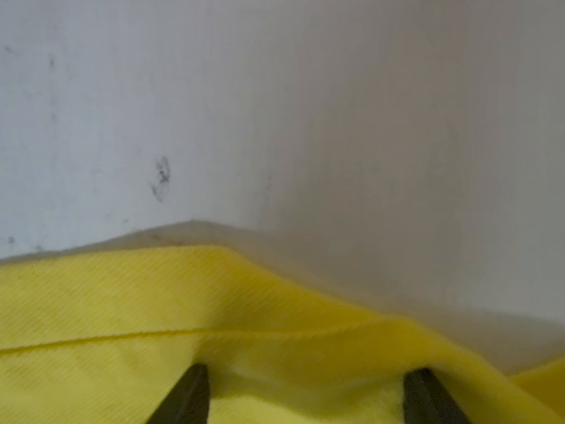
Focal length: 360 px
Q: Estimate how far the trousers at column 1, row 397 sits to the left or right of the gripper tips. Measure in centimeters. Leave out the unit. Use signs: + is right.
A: -8.1
